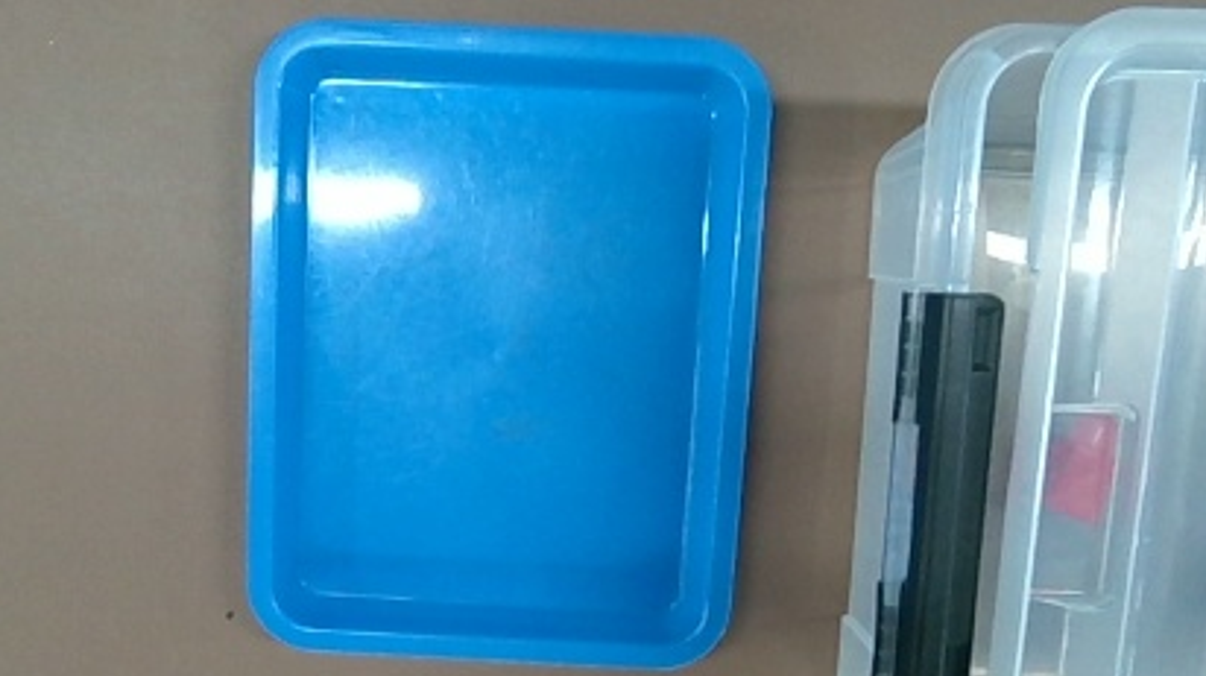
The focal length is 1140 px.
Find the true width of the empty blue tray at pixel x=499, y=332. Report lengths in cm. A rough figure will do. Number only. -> 27
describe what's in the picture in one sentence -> An empty blue plastic tray sits on a brown surface, with clear plastic containers that have a black part and a bit of red visible on the right.
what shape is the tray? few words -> rectangular with rounded corners
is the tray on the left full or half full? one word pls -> Empty
